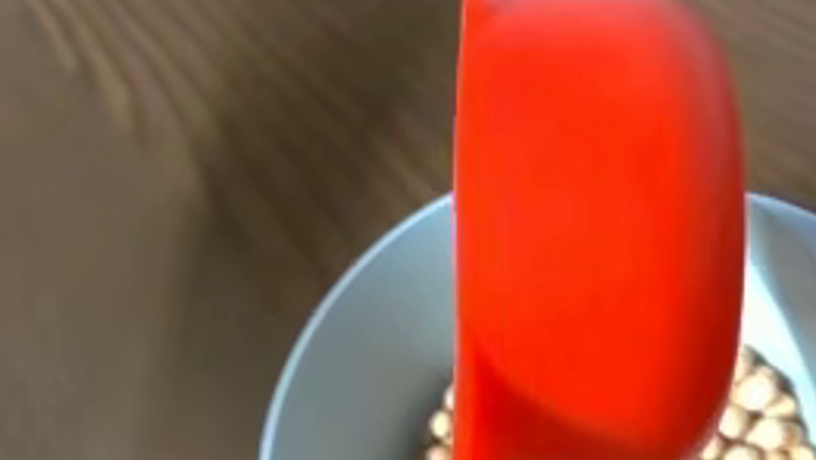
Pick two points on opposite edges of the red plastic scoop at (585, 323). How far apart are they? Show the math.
Real span ≈ 2.8 cm
Endpoints: (458, 321), (736, 326)
Span in the image = sqrt((736 - 458)^2 + (326 - 321)^2) = 278 px
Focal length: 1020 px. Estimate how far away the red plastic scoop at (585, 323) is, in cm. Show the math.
Depth = focal length * real span / span in the image = 1020 * 2.8 / 278 = 10.3 cm
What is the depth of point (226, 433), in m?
0.33
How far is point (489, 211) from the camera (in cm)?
9.7
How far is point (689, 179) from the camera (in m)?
0.10
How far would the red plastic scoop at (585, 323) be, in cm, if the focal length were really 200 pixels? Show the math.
Depth = focal length * real span / span in the image = 200 * 2.8 / 278 = 2.0 cm
